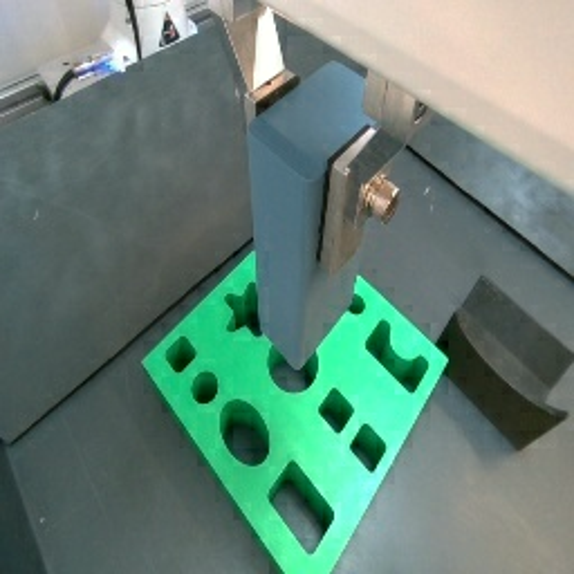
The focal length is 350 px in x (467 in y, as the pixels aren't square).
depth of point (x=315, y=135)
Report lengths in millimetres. 123 mm
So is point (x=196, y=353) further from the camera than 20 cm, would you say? yes
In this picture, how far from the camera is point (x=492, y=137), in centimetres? 6.6 cm
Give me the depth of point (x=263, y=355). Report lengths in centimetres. 37.0 cm
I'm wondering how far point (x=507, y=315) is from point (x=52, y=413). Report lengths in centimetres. 53.7 cm
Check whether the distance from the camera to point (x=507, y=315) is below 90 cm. yes
